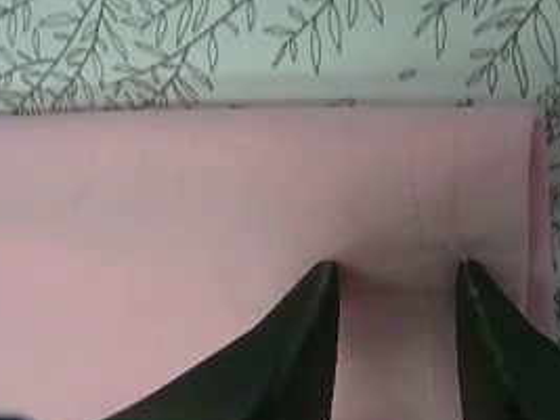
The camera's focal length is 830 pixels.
1. please estimate depth for the spot at (x=357, y=215)
~6.1 inches
2. Along the viewing direction, how far away is the spot at (x=433, y=261)?
~6.0 inches
3. Length of the straight line joining the spot at (x=87, y=208) and the spot at (x=517, y=301)?
~3.8 inches
4. Which of the spot at (x=147, y=15) and the spot at (x=87, y=208) is at the greater distance from the camera?
the spot at (x=87, y=208)
5. I want to know how far the spot at (x=361, y=61) is from the camera.
~5.6 inches
6. So how far away from us is the spot at (x=271, y=101) in this picture?
~6.1 inches
7. Tell me how far into the scene the spot at (x=517, y=301) sits, measured from the camera.
~5.6 inches
8. how far is it the spot at (x=147, y=15) to the spot at (x=271, y=101)
~1.1 inches
